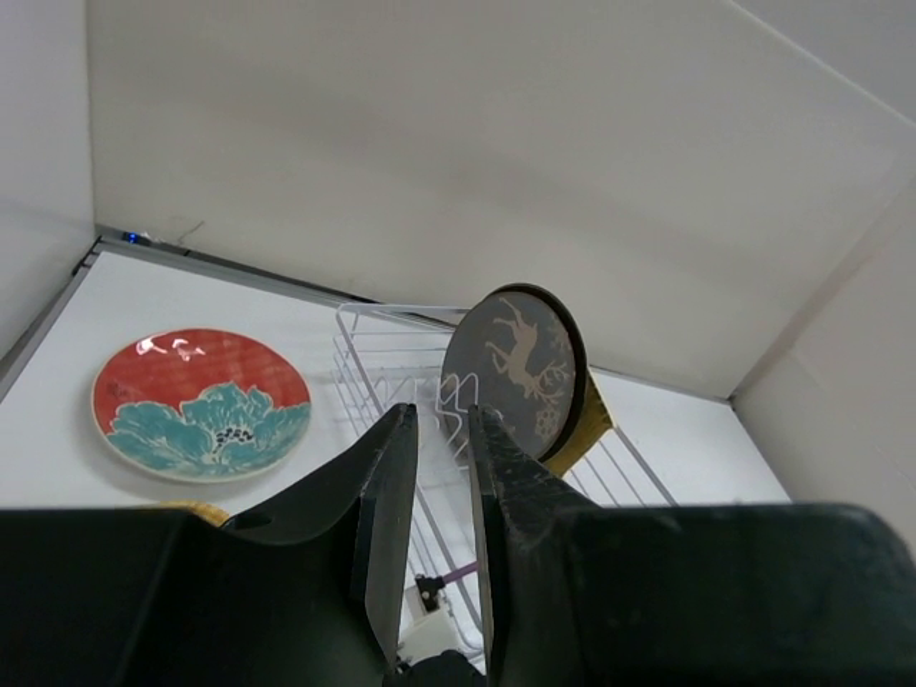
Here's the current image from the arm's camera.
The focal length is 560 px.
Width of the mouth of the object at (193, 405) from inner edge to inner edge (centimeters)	19.2
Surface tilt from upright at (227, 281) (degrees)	90
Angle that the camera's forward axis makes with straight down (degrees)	56
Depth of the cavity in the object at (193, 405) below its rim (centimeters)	1.6
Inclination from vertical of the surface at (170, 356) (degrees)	76
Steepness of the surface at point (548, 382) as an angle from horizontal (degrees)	83
